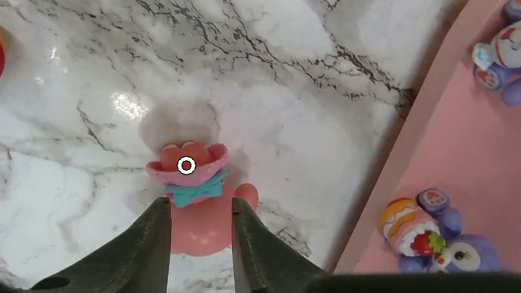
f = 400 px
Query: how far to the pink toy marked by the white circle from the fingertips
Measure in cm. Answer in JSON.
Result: {"value_cm": 3.7}
